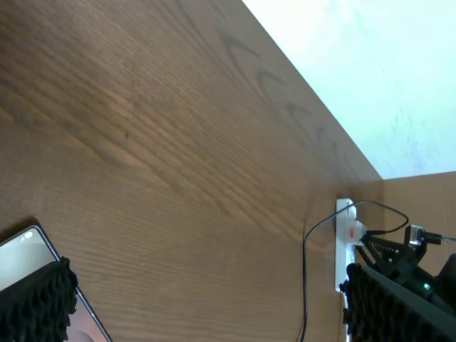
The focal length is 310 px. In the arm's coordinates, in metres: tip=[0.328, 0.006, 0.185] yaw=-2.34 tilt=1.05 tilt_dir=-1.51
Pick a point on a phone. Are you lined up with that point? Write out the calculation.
Phone: at (26, 252)
Spot straight below the gripper: (7, 260)
Gap right in the image ~ 0.011 m
Gap up in the image ~ 0.005 m
Image right, in the arm's axes = (cos(yaw), sin(yaw)) = (cos(-2.34), sin(-2.34)) = (-0.696, -0.718)
Image up, in the arm's axes = (-sin(yaw), cos(yaw)) = (0.718, -0.696)
Move = gap right * image right + gap up * image up = 0.011 * (-0.696, -0.718) + 0.005 * (0.718, -0.696) = (-0.004, -0.011) m
New position = tip + move = (0.328, 0.006) + (-0.004, -0.011) = (0.324, -0.005) m
Length of the move = sqrt((-0.004)**2 + (-0.011)**2) = 0.012 m
Lined up (within 0.02 m)? 0.012 < 0.02, so yes
